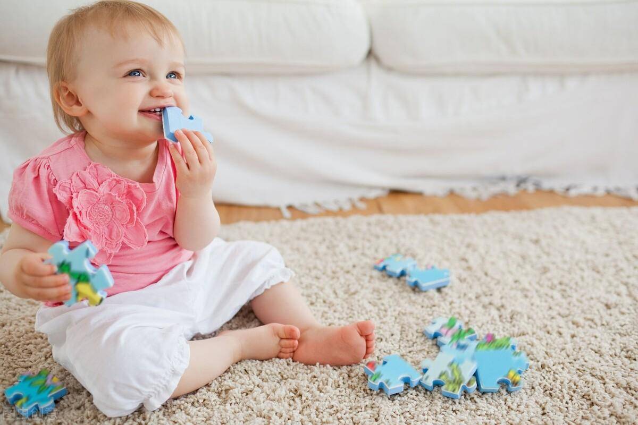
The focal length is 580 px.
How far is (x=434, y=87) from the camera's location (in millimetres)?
1590

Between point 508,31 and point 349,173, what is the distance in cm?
56

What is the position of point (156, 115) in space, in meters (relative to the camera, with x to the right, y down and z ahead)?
(-0.25, -0.15, 0.89)

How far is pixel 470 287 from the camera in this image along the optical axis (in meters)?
1.20

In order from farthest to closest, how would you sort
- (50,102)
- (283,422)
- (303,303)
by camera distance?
(50,102), (303,303), (283,422)

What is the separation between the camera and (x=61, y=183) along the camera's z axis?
2.84 feet

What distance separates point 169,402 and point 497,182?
1.17 metres

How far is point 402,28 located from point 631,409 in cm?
104

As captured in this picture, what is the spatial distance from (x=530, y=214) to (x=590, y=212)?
16 cm

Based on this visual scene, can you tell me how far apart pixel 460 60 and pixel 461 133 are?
20 centimetres

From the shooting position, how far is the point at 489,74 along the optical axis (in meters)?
1.60

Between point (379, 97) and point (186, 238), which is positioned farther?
point (379, 97)

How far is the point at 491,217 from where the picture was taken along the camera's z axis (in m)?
1.50

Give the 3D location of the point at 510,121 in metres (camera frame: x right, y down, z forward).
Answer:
(0.54, -0.26, 1.63)

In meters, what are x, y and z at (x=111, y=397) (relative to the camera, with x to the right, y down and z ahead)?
(-0.29, 0.26, 0.82)

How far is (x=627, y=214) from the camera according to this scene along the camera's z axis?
59.9 inches

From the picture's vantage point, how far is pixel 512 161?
1.69 meters

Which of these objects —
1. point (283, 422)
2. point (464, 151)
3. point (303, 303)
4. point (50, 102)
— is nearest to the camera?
point (283, 422)

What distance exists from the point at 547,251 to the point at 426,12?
691 millimetres

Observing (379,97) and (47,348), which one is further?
(379,97)

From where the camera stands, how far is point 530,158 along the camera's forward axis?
5.56 feet

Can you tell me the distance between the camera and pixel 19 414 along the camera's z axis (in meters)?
0.86
